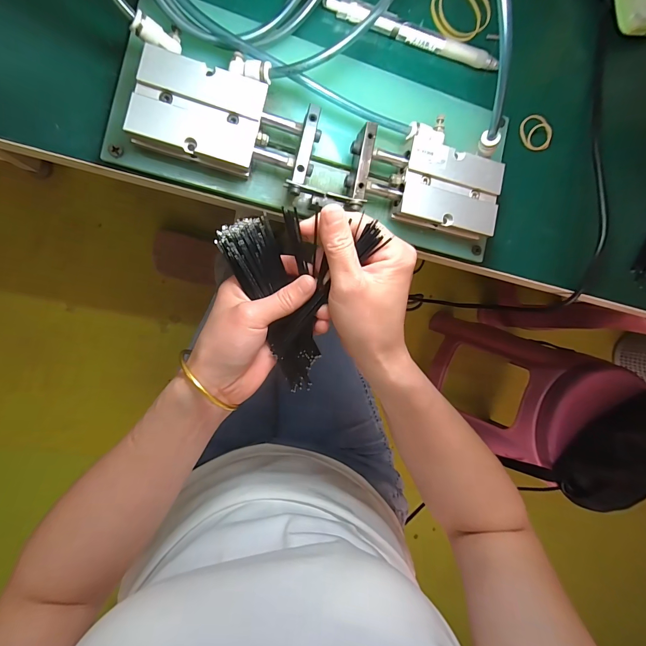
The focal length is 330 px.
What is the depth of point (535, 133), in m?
0.27
